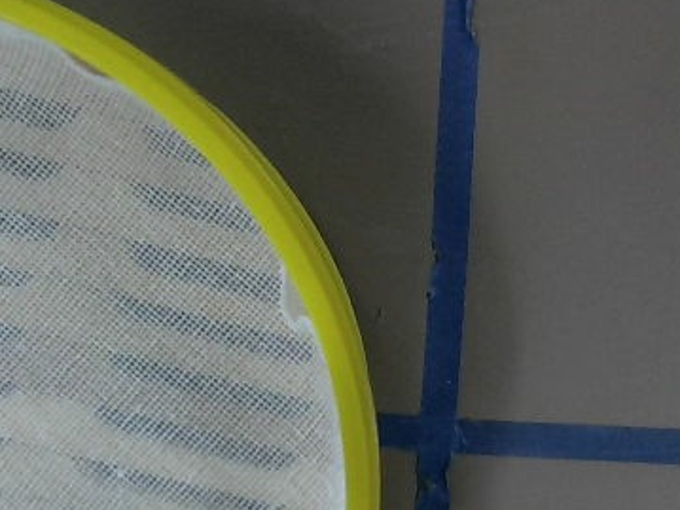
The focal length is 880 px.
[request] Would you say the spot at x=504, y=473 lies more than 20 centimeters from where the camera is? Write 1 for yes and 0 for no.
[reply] 1
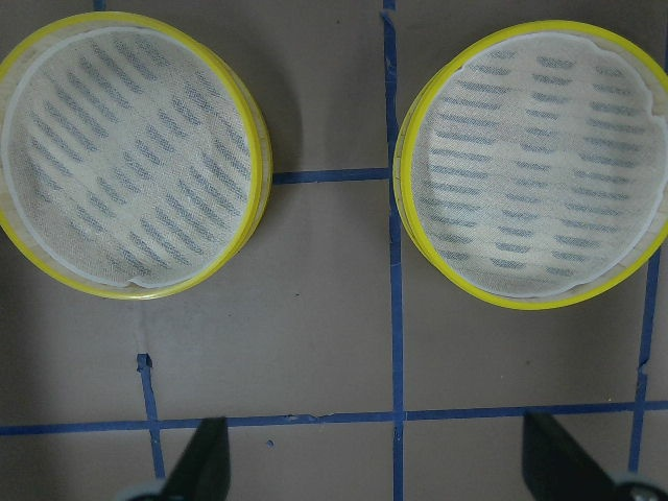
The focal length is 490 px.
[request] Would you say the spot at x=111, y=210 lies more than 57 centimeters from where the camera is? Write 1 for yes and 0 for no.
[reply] 0
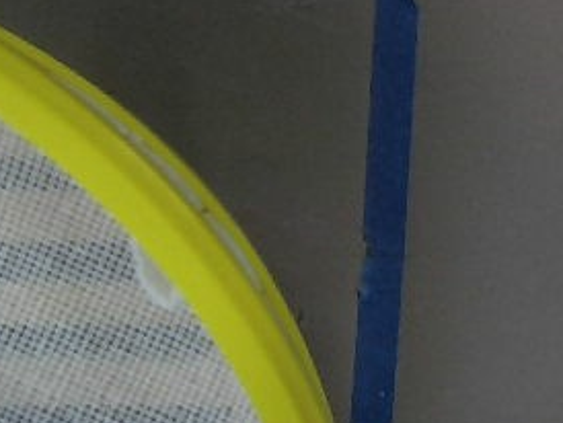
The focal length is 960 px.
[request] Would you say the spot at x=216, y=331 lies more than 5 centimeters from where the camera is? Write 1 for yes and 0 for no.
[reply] 1
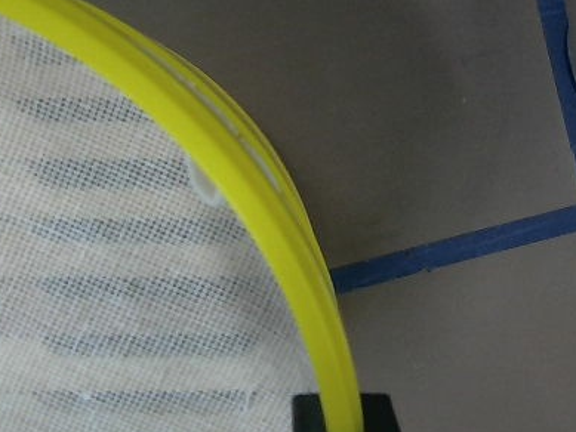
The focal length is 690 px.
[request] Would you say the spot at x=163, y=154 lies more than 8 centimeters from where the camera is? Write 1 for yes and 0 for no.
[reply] 1
